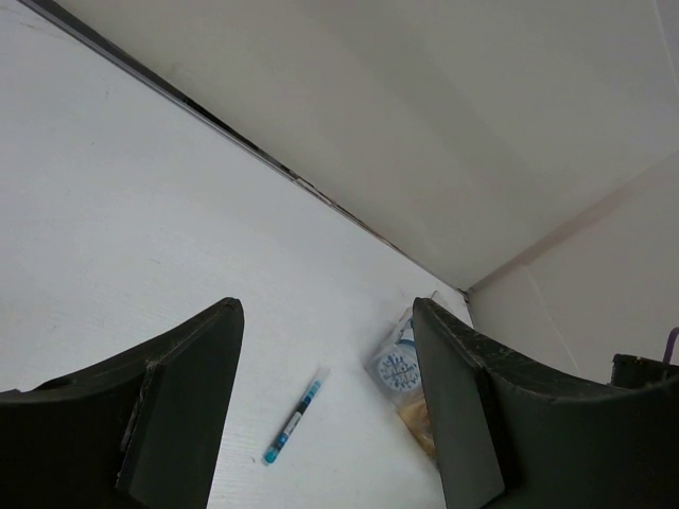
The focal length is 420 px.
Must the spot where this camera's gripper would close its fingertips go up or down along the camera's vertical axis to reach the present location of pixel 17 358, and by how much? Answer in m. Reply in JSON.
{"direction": "down", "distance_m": 0.051}

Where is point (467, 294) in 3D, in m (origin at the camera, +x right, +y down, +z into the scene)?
(0.322, 0.087, 1.069)

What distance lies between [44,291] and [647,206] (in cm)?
99.6

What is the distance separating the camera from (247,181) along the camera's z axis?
1.977 ft

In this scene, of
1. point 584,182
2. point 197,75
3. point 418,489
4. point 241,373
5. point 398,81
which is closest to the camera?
point 241,373

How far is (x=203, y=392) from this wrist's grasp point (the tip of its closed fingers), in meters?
0.055

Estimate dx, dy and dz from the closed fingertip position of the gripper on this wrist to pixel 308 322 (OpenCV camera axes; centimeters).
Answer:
(-3.7, 6.2, 37.4)

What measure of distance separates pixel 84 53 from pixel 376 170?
463mm

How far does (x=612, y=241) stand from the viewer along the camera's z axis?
85.4cm

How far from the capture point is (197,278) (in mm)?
432

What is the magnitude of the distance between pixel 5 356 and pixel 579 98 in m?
0.829

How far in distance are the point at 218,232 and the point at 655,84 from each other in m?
0.752

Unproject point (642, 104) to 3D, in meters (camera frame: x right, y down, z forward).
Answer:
(0.526, -0.274, 0.719)

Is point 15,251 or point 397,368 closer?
point 15,251

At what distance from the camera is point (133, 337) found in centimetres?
34.6

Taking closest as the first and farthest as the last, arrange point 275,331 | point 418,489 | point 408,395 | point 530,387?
point 530,387, point 275,331, point 418,489, point 408,395

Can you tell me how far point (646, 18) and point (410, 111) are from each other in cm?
36.6

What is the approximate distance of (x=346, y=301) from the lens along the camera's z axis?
2.019 ft

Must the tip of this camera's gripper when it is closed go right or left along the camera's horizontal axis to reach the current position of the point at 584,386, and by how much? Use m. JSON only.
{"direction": "right", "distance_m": 0.045}

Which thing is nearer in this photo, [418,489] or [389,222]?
[418,489]

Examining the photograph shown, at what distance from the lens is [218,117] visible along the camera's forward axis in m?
0.648

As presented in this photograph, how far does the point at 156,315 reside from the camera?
1.224ft

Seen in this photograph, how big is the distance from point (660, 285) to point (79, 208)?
91.8cm

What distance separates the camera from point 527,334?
0.914 m

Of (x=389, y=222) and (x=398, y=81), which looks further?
(x=389, y=222)

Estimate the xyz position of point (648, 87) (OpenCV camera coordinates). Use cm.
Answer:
(51.9, -29.3, 69.6)

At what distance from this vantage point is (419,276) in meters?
0.875
